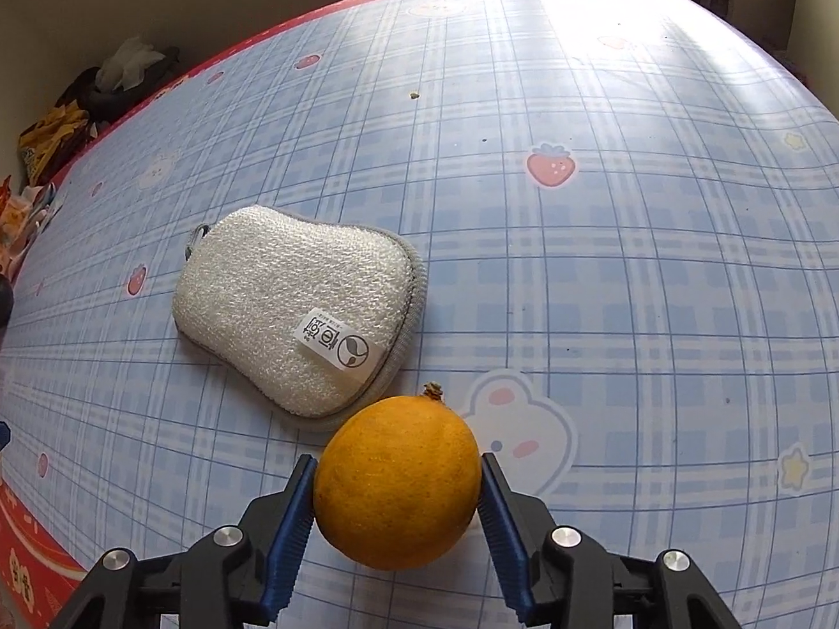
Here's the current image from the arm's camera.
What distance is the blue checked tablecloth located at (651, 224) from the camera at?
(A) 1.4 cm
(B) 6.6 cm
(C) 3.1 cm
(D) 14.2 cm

(D)

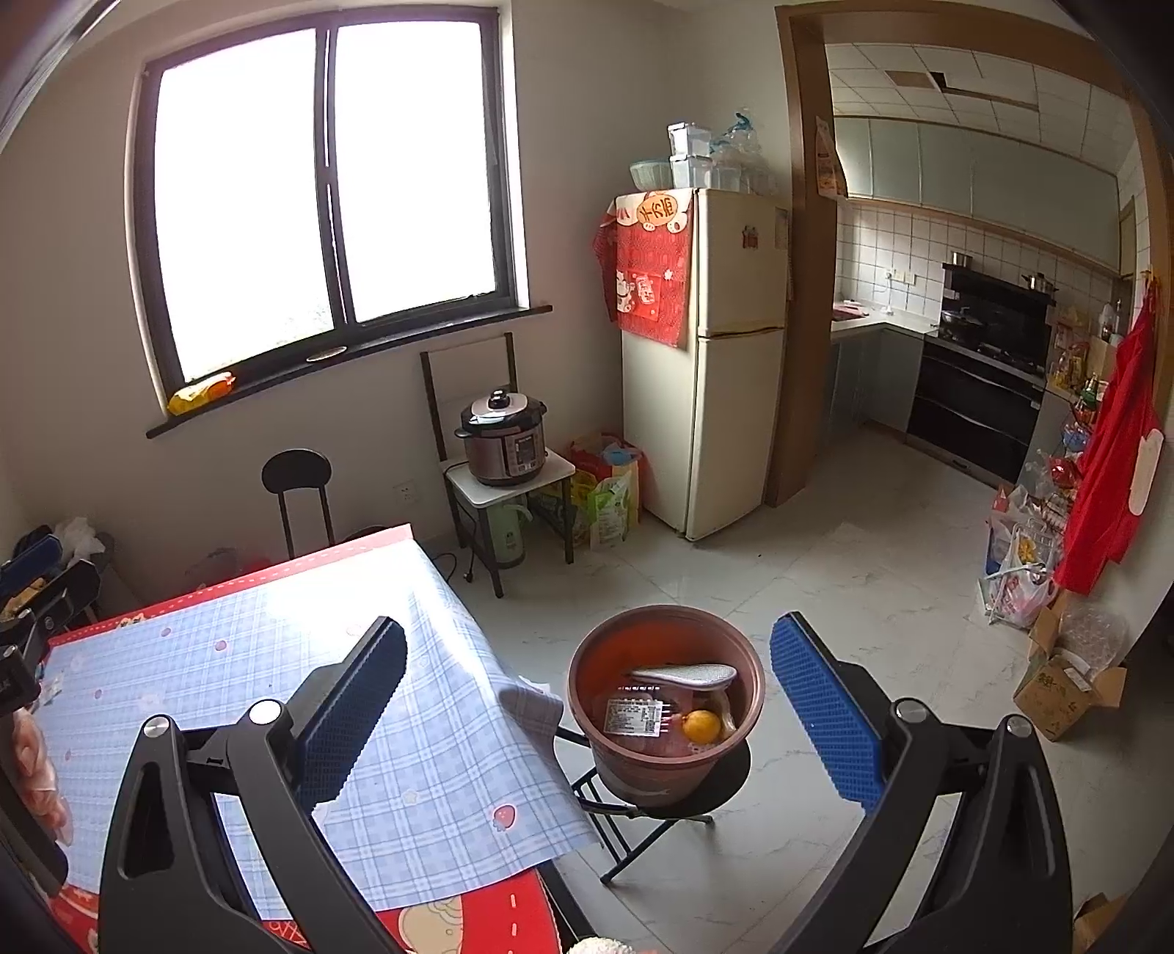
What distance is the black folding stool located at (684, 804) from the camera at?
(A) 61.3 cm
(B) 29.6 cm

(A)

